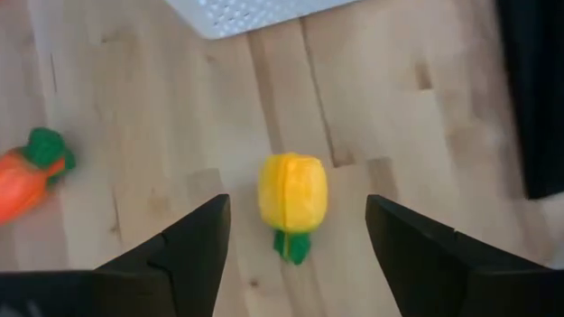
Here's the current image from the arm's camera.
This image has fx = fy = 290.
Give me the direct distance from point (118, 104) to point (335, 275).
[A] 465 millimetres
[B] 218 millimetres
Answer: [B] 218 millimetres
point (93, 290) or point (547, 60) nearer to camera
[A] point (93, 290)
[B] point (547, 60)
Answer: [A] point (93, 290)
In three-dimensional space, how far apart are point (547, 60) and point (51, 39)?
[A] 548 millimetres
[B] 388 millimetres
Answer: [B] 388 millimetres
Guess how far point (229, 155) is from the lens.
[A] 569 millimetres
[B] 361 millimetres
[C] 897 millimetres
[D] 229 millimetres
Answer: [D] 229 millimetres
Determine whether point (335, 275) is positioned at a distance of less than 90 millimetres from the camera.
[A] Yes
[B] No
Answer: [B] No
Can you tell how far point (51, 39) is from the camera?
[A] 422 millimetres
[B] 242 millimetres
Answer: [B] 242 millimetres
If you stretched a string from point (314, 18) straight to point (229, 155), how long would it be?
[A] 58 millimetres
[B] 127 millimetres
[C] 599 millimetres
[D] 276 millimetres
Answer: [B] 127 millimetres
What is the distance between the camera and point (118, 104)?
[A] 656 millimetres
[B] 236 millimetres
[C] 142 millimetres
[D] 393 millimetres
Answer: [B] 236 millimetres
